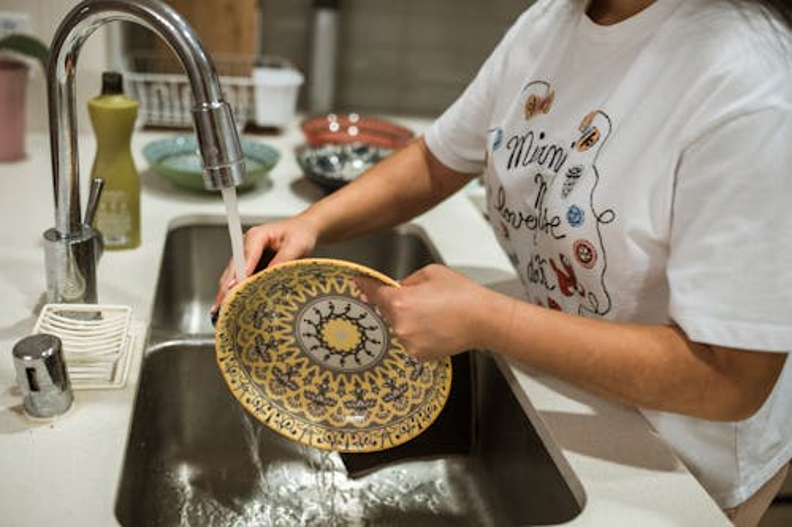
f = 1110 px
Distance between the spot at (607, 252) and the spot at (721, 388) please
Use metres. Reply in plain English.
Straight line: 0.18 m.
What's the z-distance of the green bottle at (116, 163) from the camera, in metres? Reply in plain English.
Depth: 1.37 m.
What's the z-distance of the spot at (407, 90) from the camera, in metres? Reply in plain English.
It's about 2.15 m away.
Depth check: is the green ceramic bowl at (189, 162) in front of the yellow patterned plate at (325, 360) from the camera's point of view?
no
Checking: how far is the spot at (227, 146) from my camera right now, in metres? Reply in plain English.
About 1.03 m from the camera.
